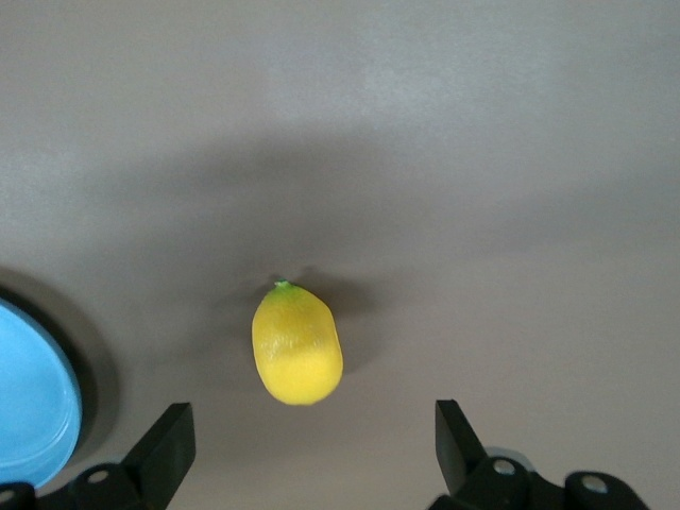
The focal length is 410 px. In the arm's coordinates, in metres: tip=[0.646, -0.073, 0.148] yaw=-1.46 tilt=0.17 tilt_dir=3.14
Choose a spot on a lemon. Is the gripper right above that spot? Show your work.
Lemon: at (295, 345)
Going straight down, the gripper lands at: (329, 278)
Gap right in the picture ≈ -0.020 m
Gap up in the picture ≈ -0.026 m
Picture right, in the arm's axes = (cos(yaw), sin(yaw)) = (cos(-1.46), sin(-1.46)) = (0.111, -0.994)
Picture up, in the arm's axes = (-sin(yaw), cos(yaw)) = (0.994, 0.111)
Move = gap right × picture right + gap up × picture up = -0.020 × (0.111, -0.994) + (-0.026) × (0.994, 0.111) = (-0.028, 0.017) m
New position = tip + move = (0.646, -0.073) + (-0.028, 0.017) = (0.618, -0.056) m
Distance to move = √((-0.028)² + 0.017²) = 0.033 m
Lined up (within 0.02 m)? 0.033 ≥ 0.02, so no
